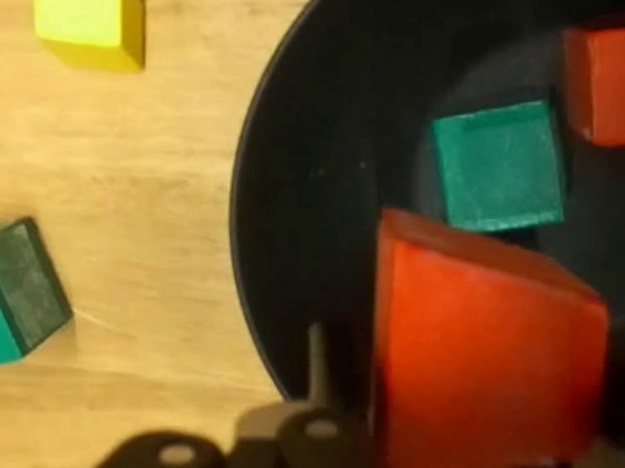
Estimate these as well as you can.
How much distance separates the camera from the surface at (100, 57)?
A) 42.1 cm
B) 29.4 cm
B) 29.4 cm
Seen from the camera, which is farther off, the surface at (422, 288) or the teal block at (500, 164)?
A) the surface at (422, 288)
B) the teal block at (500, 164)
B) the teal block at (500, 164)
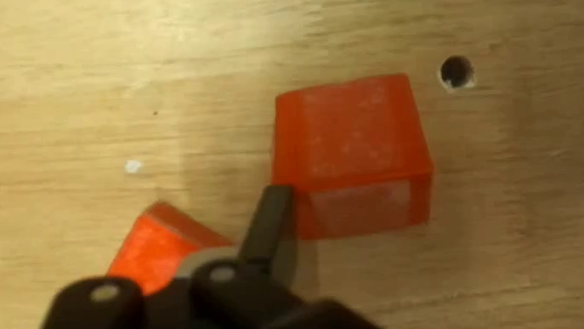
How much distance separates the camera from the red wedge at (356, 144)?
A) 31.8 cm
B) 16.1 cm
B) 16.1 cm
Seen from the camera, which is farther off, the surface at (45, 47) or the surface at (356, 174)?
A) the surface at (45, 47)
B) the surface at (356, 174)
A) the surface at (45, 47)
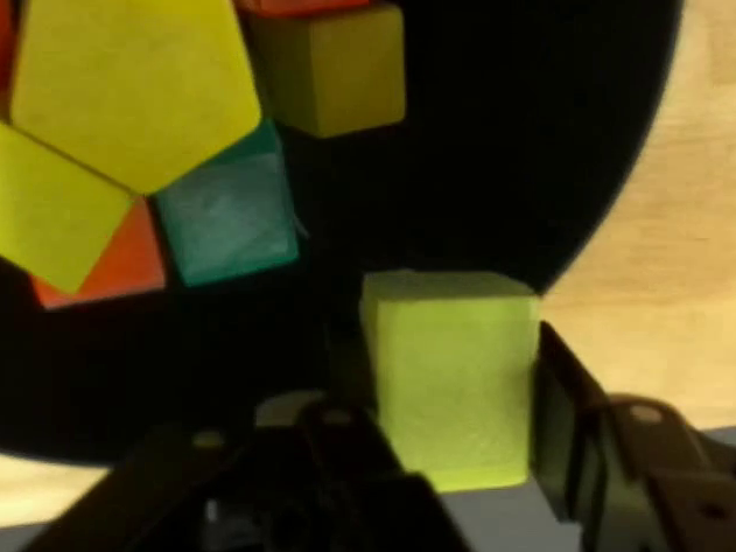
How much distance separates the camera from the small yellow block at (19, 200)?
A) 7.9 cm
B) 13.0 cm
B) 13.0 cm
Seen from the camera, which is farther off, the surface at (53, 114) or the pale yellow block at (453, 361)?
A) the surface at (53, 114)
B) the pale yellow block at (453, 361)
B) the pale yellow block at (453, 361)
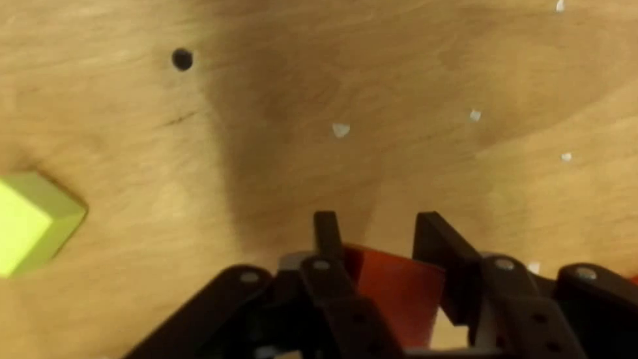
How much distance separates the camera from the surface at (63, 120)?
A) 20.7 cm
B) 30.8 cm
A) 20.7 cm
Seen from the camera, which is farther off, the red block at (401, 295) or the surface at (513, 343)?
A) the surface at (513, 343)
B) the red block at (401, 295)
B) the red block at (401, 295)
